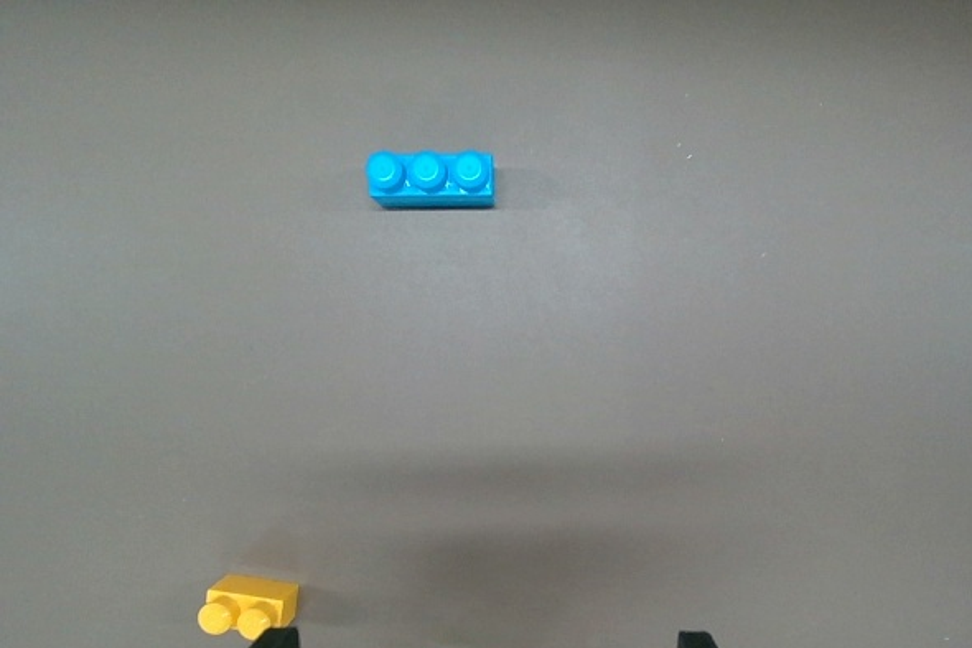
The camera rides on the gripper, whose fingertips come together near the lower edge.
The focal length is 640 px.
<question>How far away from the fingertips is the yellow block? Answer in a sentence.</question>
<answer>Measured at the fingertips, my distance to the yellow block is 0.428 meters.</answer>
